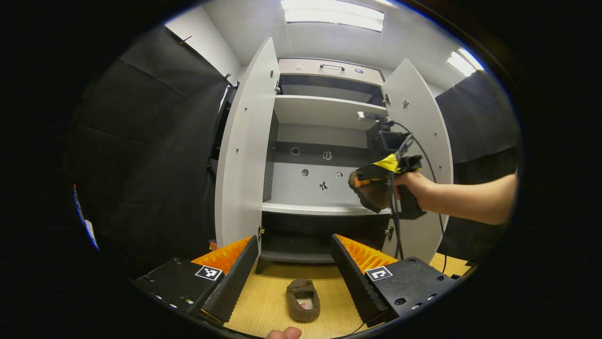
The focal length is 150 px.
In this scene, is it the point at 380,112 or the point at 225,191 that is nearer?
the point at 225,191

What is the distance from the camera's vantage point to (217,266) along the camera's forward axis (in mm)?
77

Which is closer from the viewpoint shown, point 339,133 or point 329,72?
point 329,72

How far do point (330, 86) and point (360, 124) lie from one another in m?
0.262

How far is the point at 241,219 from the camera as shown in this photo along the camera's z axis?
11.47 inches

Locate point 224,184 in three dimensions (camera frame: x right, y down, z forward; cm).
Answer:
(-11.9, 2.3, 21.4)

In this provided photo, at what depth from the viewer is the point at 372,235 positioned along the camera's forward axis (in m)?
0.571

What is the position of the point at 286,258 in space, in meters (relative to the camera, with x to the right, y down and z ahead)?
(-0.048, 0.360, 0.462)

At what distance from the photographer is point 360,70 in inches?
20.11

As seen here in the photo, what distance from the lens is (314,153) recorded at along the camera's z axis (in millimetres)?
740

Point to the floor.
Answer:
[263, 306]

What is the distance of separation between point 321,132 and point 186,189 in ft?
2.739

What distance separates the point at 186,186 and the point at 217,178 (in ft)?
2.273

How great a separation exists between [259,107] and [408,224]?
0.599m

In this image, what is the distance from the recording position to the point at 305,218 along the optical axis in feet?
2.353

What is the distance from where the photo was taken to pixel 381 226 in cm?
52.3

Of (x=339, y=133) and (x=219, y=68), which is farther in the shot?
(x=219, y=68)

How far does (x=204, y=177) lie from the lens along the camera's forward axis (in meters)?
0.834
